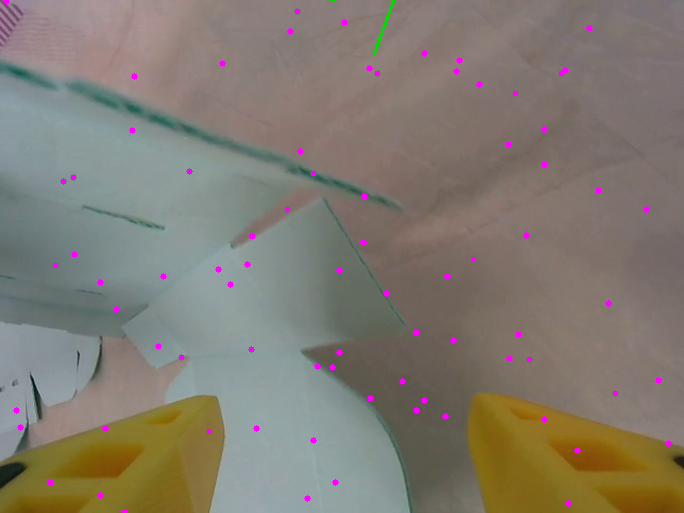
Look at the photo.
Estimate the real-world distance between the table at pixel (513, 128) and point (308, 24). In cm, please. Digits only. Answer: 11.6
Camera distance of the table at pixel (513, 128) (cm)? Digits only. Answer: 14.1
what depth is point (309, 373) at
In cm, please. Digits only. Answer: 19.4
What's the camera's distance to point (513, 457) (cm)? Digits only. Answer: 7.1
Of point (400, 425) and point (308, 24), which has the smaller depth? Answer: point (400, 425)
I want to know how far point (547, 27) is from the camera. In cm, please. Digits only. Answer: 13.5
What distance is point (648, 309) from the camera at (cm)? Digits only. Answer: 11.8
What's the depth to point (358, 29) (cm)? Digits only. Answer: 18.1
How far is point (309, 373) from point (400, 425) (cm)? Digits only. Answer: 4.9
